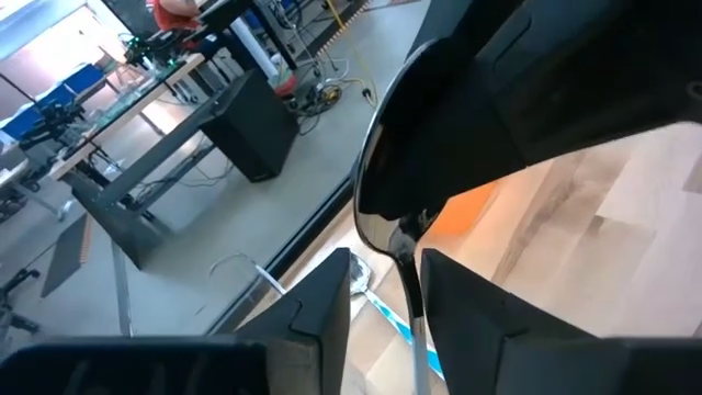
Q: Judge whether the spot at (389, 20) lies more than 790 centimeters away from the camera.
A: No.
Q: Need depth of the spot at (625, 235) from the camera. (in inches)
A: 11.0 inches, roughly.
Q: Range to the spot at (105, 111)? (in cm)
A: Somewhere near 258.7 centimeters.
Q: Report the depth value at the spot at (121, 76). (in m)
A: Looks like 3.061 meters.
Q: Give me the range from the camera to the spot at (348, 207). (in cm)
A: Its depth is about 47.8 centimeters.
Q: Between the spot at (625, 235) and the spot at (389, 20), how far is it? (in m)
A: I get 3.794 meters.
